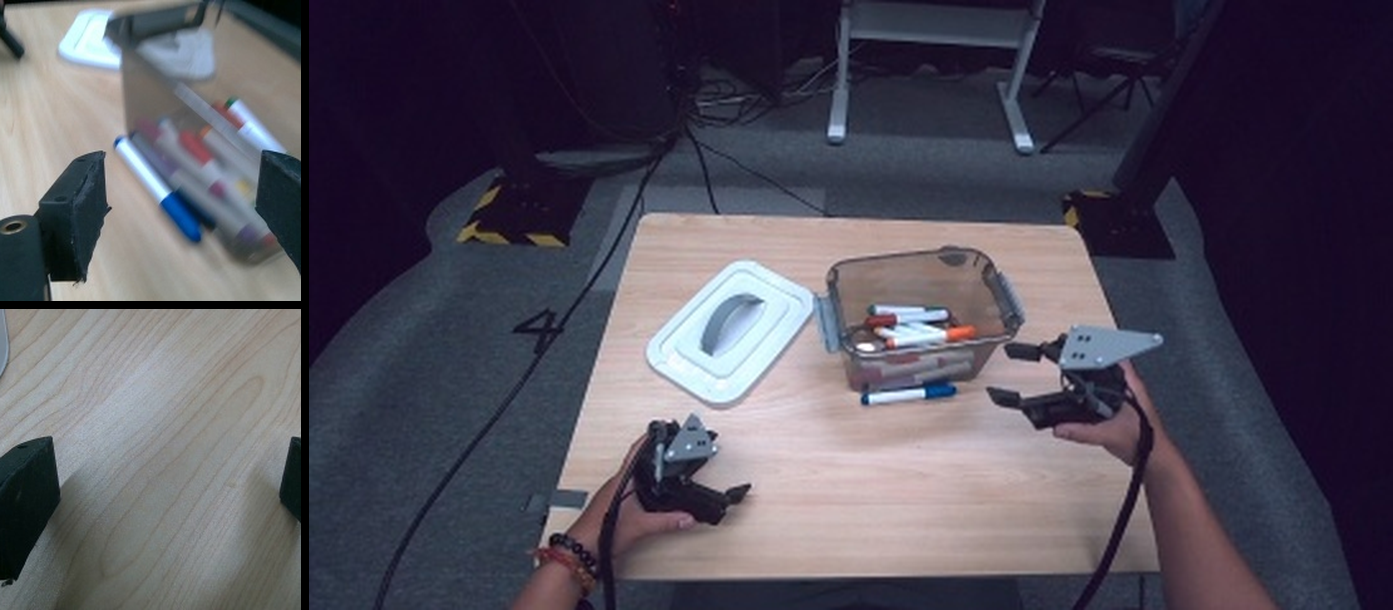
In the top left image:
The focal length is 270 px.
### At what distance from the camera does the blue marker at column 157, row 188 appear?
Somewhere near 26.0 cm.

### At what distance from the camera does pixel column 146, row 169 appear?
Somewhere near 27.2 cm.

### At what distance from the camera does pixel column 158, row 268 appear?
Somewhere near 22.4 cm.

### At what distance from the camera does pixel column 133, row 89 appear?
Somewhere near 24.4 cm.

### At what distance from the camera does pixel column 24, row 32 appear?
Somewhere near 44.7 cm.

